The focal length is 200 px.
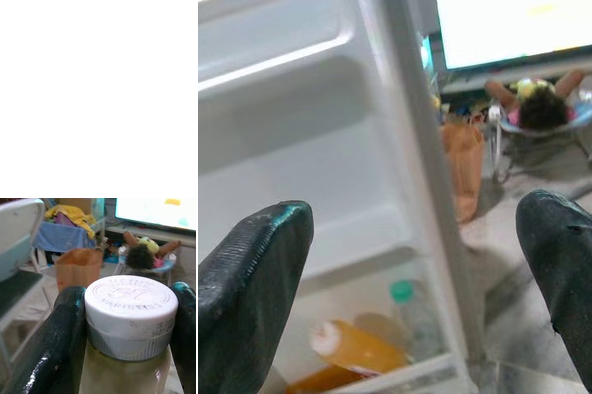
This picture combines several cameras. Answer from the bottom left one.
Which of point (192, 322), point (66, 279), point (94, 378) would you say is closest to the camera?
point (192, 322)

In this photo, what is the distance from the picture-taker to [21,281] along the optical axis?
90.0 centimetres

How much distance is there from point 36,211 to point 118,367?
0.825 m

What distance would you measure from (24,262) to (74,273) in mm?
347

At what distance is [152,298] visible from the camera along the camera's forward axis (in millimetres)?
77

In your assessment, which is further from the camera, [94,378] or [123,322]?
[94,378]

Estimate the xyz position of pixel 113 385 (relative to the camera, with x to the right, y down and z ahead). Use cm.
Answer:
(0.6, 3.6, 8.4)

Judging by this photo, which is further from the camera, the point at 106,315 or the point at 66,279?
the point at 66,279

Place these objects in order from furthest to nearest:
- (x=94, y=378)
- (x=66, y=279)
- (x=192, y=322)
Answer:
(x=66, y=279)
(x=94, y=378)
(x=192, y=322)

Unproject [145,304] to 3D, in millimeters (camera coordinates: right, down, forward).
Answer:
(17, 3, 72)

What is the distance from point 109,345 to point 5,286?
88.6 centimetres

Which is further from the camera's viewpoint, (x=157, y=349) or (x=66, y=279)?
(x=66, y=279)

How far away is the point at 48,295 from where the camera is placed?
1049mm

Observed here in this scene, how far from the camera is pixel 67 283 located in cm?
129.7

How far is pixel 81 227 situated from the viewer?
58.74 inches

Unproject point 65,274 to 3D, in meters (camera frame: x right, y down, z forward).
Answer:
(-0.194, -0.130, 1.250)

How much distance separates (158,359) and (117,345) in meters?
0.020

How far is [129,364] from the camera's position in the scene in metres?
0.075

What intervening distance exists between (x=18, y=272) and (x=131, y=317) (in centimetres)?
96.3

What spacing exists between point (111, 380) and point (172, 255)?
1473mm

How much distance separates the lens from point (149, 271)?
4.144 ft

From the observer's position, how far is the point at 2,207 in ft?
1.897

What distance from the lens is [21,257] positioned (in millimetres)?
893
